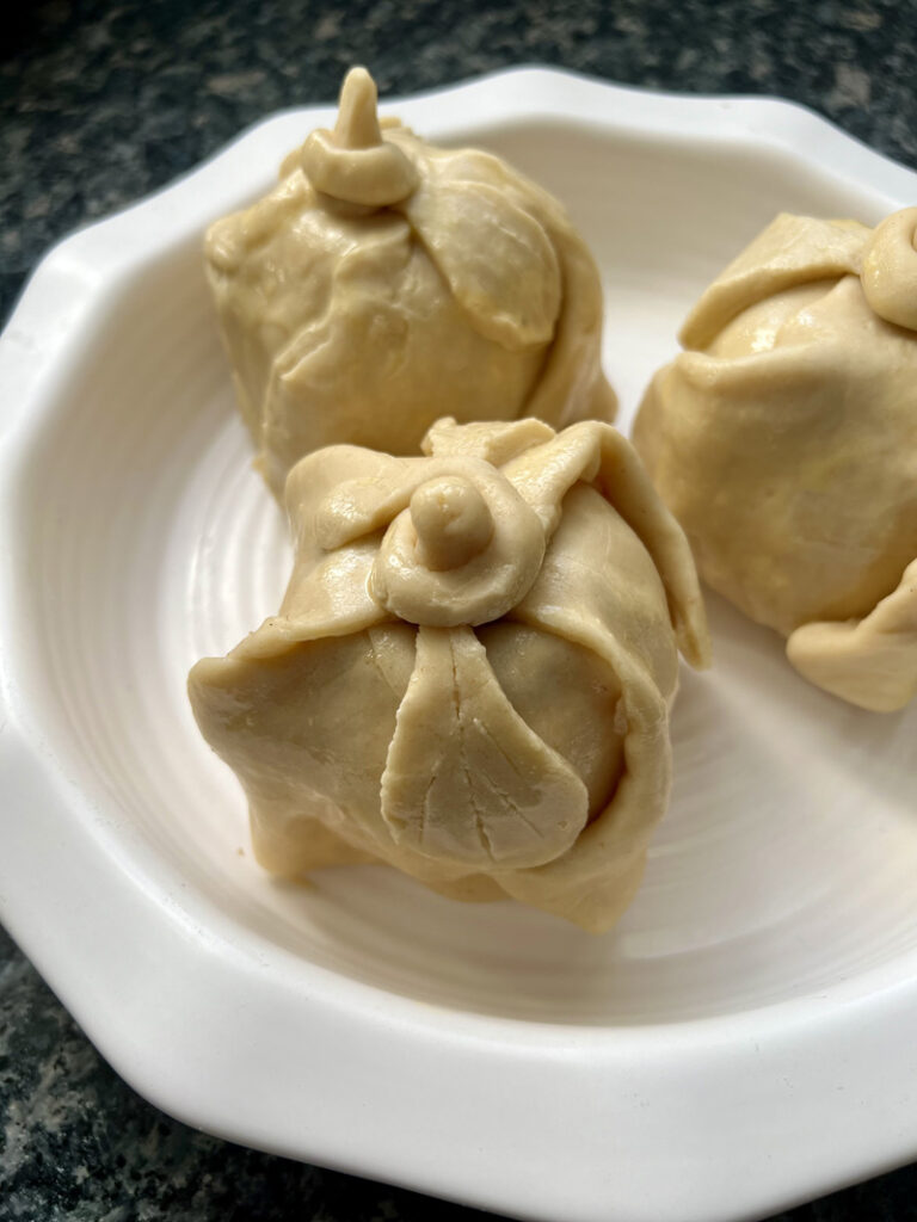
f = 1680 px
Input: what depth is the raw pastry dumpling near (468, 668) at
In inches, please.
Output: roughly 10.8 inches
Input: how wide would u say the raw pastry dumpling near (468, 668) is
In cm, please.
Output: roughly 9.3 centimeters
